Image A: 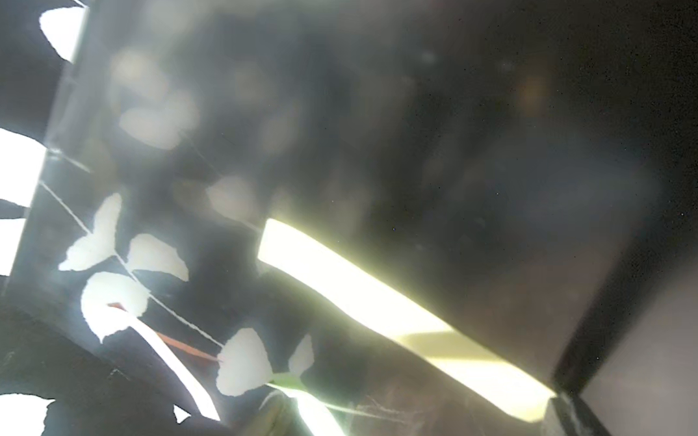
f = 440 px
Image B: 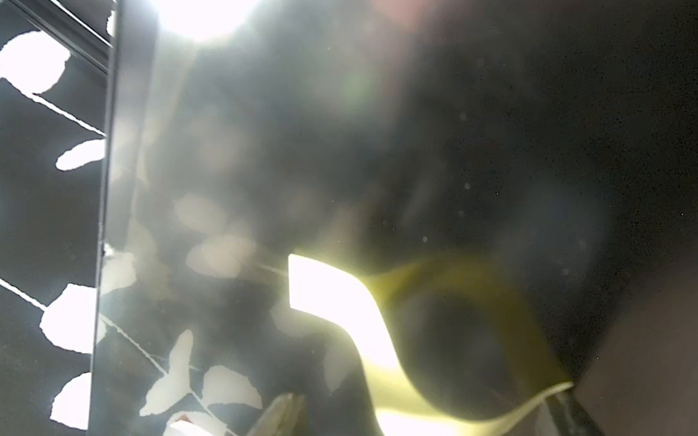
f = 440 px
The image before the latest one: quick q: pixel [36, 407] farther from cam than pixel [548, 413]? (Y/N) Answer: Y
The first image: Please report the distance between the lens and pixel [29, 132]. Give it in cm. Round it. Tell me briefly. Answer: It's about 58 cm away.
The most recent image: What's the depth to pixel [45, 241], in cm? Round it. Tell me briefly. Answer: It's about 62 cm away.
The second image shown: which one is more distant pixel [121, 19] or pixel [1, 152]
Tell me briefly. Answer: Pixel [1, 152] is deeper.
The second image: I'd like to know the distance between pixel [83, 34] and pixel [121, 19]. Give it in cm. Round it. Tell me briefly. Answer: About 72 cm, straight-line.
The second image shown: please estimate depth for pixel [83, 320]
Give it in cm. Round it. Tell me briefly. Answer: I'd say 61 cm.
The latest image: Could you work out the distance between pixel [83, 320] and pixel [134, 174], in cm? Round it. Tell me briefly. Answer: Just about 58 cm.
